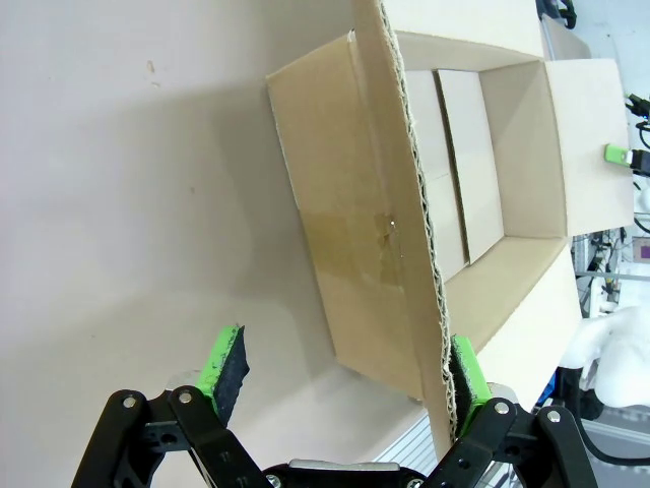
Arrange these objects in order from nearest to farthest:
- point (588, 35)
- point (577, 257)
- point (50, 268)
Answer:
point (50, 268) < point (577, 257) < point (588, 35)

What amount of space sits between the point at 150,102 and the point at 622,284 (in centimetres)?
196.9

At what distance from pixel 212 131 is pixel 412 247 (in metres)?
0.167

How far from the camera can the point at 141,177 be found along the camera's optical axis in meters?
0.219

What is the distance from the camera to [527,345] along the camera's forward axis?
13.02 inches

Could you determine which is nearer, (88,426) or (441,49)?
(88,426)

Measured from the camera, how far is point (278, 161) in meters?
0.281

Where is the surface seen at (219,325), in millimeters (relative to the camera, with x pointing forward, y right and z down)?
(261, -78, 57)

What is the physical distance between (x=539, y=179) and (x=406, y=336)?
13.77 inches

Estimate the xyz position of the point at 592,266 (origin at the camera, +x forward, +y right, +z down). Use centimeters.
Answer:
(153.0, 135.9, 8.9)

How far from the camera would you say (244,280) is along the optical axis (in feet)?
0.891

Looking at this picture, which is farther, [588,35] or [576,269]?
[588,35]

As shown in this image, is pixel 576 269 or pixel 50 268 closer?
pixel 50 268

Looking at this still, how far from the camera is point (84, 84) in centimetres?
18.6

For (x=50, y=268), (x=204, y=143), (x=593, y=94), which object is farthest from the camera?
(x=593, y=94)

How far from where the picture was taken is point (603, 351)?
1.863ft

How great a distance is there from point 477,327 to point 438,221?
137 mm

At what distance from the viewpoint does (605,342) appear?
1.895 ft

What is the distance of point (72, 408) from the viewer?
0.635 feet

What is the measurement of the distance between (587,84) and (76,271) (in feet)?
1.873

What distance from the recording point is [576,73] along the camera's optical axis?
0.358 m

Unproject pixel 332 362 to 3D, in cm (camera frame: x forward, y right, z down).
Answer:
(33.0, 0.7, 10.4)

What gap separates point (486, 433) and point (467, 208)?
380 mm
